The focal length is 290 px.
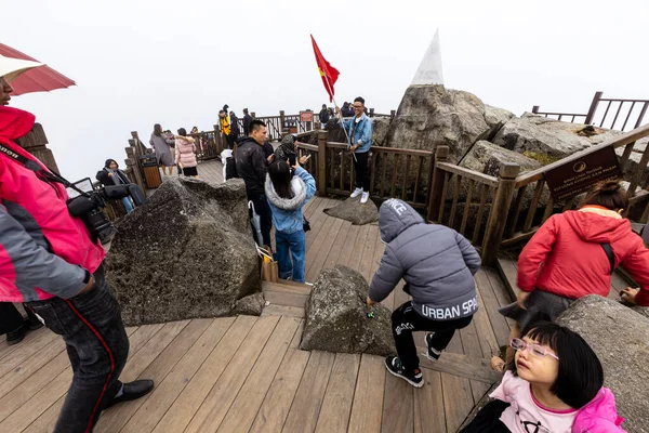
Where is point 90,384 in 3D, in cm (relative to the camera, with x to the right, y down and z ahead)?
(-124, 89, 151)

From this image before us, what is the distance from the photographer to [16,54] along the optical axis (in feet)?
5.13

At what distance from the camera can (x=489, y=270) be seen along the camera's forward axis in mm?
3873

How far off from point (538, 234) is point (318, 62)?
4.98 m

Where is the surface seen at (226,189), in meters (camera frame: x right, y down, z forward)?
(-1.15, -0.31, 3.36)

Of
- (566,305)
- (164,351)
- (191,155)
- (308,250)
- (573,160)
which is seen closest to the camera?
(566,305)

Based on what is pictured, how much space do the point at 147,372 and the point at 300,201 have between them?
195 centimetres

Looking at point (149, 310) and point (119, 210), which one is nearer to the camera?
point (149, 310)

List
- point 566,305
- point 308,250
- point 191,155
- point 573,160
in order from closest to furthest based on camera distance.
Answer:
point 566,305
point 573,160
point 308,250
point 191,155

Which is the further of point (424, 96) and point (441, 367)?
point (424, 96)

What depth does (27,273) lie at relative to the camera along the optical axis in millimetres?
1166

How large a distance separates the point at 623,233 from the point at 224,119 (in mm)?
12219

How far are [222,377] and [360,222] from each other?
3696 mm

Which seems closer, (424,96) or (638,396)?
(638,396)

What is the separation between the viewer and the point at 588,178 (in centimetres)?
308

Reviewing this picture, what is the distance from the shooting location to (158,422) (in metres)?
1.79

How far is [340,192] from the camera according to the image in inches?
247

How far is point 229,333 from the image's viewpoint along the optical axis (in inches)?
96.8

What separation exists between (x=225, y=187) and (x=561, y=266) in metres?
3.18

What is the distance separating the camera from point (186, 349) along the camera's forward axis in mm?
2307

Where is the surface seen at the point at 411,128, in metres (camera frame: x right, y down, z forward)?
(1.91, -1.94, 6.30)

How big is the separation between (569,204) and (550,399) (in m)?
3.25

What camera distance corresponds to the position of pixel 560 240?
6.25 feet
